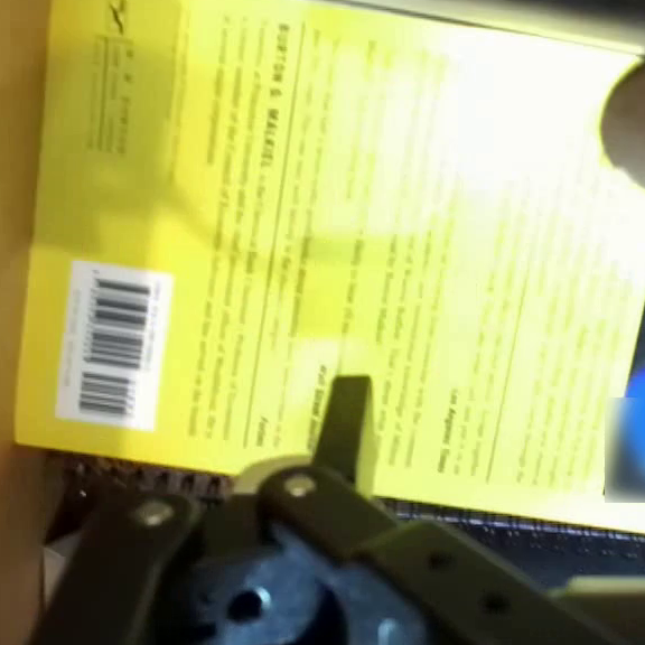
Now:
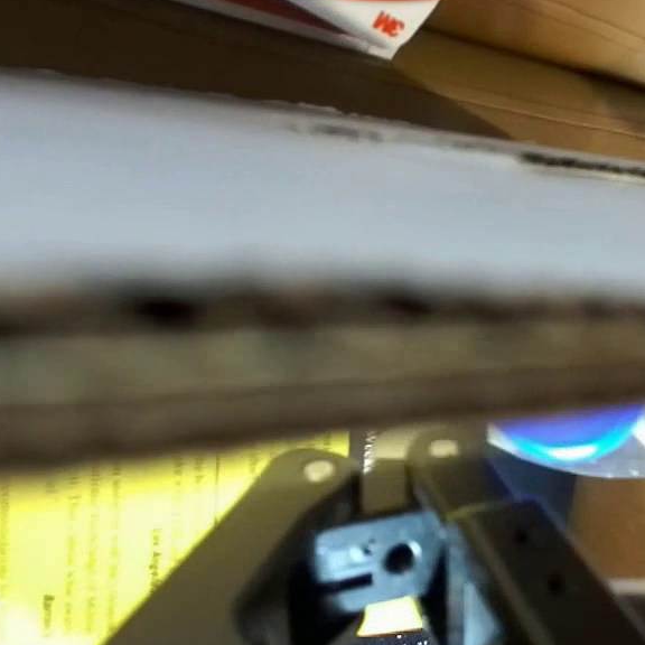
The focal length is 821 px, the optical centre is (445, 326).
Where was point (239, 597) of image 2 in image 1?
on the gripper
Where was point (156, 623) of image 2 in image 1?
on the gripper
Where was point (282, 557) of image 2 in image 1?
on the gripper
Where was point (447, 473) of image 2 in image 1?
on the gripper
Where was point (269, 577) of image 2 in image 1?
on the gripper
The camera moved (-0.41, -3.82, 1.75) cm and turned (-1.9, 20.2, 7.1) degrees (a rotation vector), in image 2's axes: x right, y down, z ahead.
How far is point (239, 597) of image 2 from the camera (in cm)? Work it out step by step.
Match in image 1: it moves with the camera, so can't triangulate
Depth ~ 9.2 cm
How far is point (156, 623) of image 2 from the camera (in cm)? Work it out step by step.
Match in image 1: it moves with the camera, so can't triangulate
Depth ~ 8.8 cm
